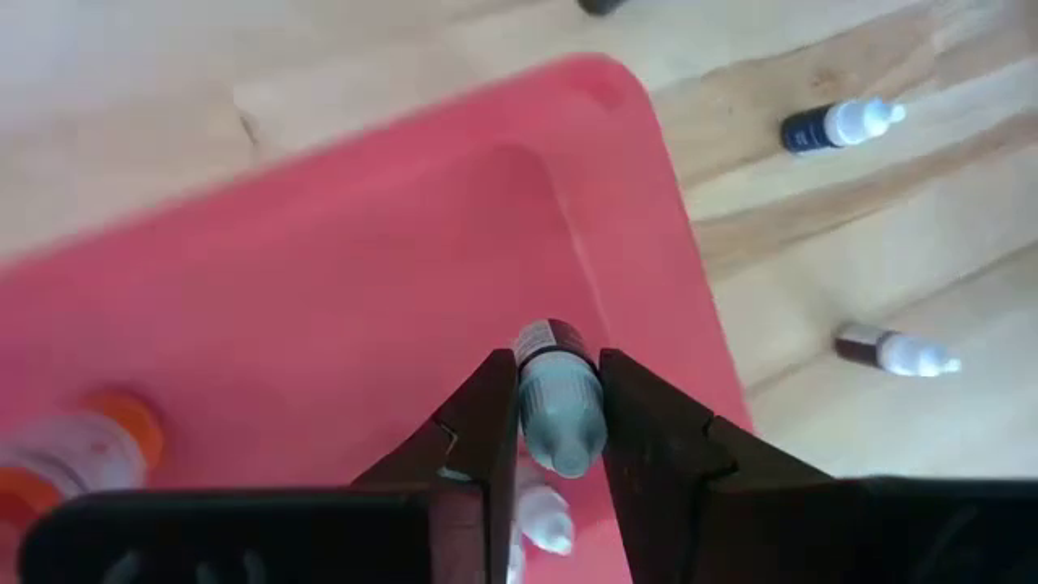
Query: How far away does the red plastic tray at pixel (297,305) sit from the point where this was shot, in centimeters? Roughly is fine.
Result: ~18cm
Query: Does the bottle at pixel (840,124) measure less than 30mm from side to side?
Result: yes
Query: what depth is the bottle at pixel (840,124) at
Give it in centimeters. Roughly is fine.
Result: ~21cm
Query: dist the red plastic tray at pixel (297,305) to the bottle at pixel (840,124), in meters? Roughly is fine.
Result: ~0.22m
